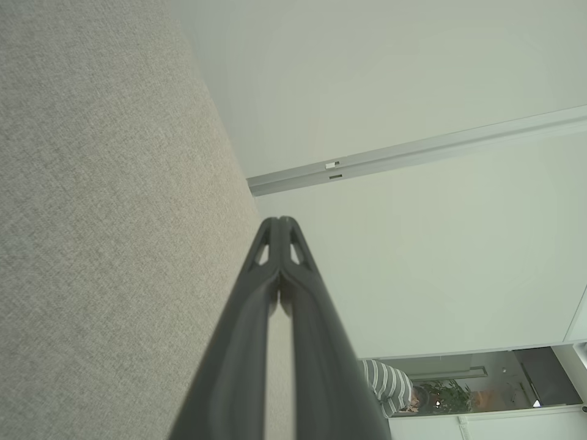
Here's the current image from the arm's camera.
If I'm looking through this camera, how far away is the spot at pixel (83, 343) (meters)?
0.151 meters

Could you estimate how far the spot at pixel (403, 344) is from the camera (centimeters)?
121.0 centimeters

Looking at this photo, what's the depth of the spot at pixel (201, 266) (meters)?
0.274 meters

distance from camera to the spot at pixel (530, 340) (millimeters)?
1112 millimeters

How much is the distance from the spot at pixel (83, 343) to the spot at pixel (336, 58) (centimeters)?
60.9 centimeters

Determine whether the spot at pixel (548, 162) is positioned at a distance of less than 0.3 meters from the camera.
No

